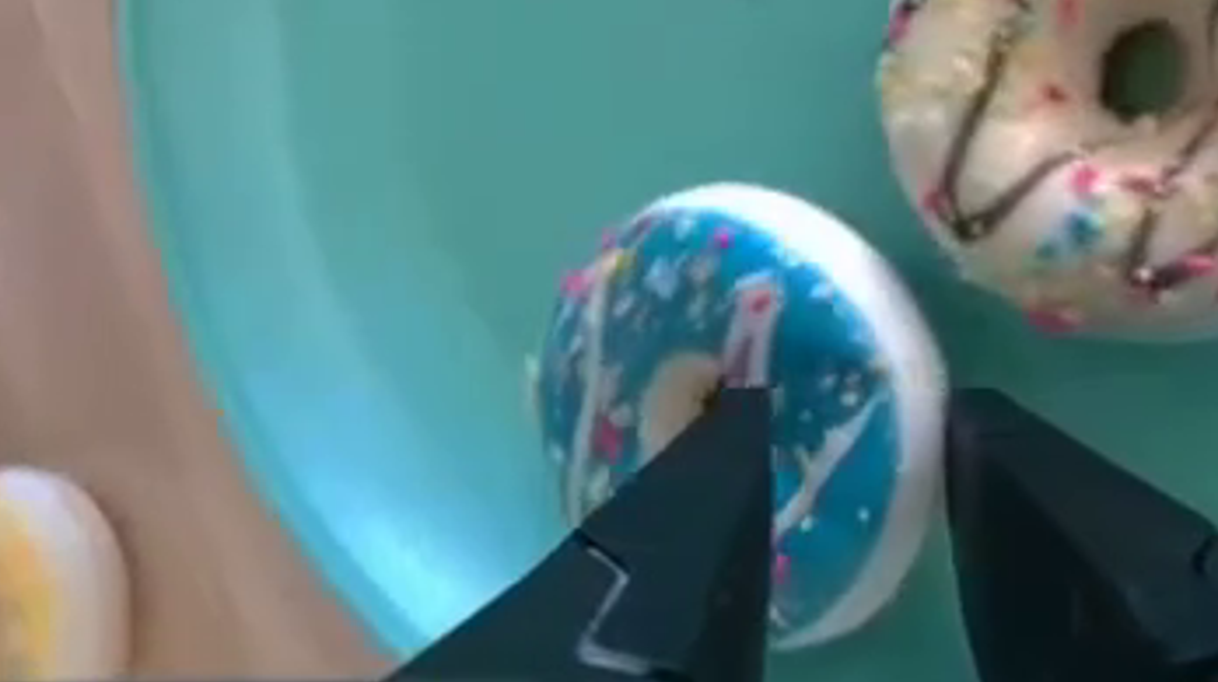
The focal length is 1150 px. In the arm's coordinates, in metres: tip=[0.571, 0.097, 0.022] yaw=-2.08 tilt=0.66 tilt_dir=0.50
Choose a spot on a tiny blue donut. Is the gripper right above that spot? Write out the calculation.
Tiny blue donut: pixel (831, 372)
Spot straight below the gripper: (883, 456)
Offset right in the image ≈ -0.005 m
Offset up in the image ≈ 0.007 m
Image right, in the arm's axes = (cos(yaw), sin(yaw)) = (cos(-2.08), sin(-2.08)) = (-0.487, -0.873)
Image up, in the arm's axes = (-sin(yaw), cos(yaw)) = (0.873, -0.487)
Move = offset right × image right + offset up × image up = -0.005 × (-0.487, -0.873) + 0.007 × (0.873, -0.487) = (0.009, 0.001) m
New position = tip + move = (0.571, 0.097) + (0.009, 0.001) = (0.580, 0.098) m
Length of the move = √(0.009² + 0.001²) = 0.009 m
Lined up (within 0.02 m)? 0.009 < 0.02, so yes
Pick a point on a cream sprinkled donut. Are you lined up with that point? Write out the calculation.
Cream sprinkled donut: pixel (1170, 54)
Spot straight below the gripper: (883, 456)
Offset right in the image ≈ 0.026 m
Offset up in the image ≈ 0.036 m
Image right, in the arm's axes = (cos(yaw), sin(yaw)) = (cos(-2.08), sin(-2.08)) = (-0.487, -0.873)
Image up, in the arm's axes = (-sin(yaw), cos(yaw)) = (0.873, -0.487)
Move = offset right × image right + offset up × image up = 0.026 × (-0.487, -0.873) + 0.036 × (0.873, -0.487) = (0.019, -0.040) m
New position = tip + move = (0.571, 0.097) + (0.019, -0.040) = (0.590, 0.057) m
Length of the move = √(0.019² + (-0.040)²) = 0.044 m
Lined up (within 0.02 m)? 0.044 ≥ 0.02, so no
